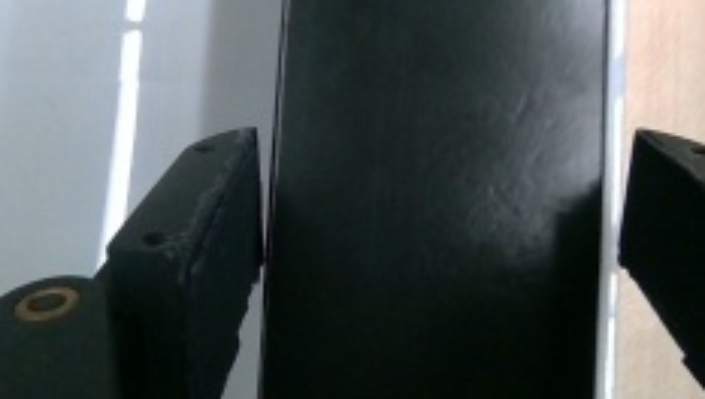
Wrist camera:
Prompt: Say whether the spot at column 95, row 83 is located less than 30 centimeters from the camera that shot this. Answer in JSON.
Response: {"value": true}

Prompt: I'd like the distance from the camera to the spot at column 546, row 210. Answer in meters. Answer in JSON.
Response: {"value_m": 0.080}

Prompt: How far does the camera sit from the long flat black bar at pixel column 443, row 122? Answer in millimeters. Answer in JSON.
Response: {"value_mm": 81}

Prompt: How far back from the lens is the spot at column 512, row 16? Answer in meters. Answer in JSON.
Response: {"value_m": 0.081}

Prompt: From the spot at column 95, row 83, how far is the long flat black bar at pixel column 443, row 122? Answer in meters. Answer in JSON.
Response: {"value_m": 0.101}

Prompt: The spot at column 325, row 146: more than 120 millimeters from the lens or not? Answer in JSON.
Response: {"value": false}

